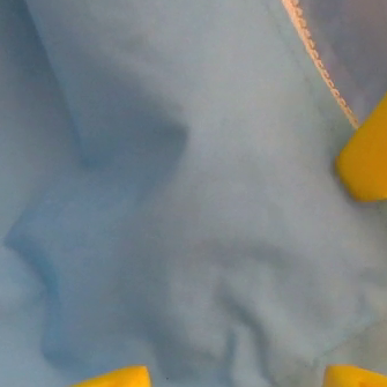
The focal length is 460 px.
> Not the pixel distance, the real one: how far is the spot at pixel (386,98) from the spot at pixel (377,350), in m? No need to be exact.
0.07
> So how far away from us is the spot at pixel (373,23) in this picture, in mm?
278
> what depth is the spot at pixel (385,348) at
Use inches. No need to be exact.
5
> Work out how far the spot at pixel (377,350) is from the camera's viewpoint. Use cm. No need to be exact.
13
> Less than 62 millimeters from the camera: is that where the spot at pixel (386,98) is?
no
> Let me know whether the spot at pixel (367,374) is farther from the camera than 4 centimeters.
yes
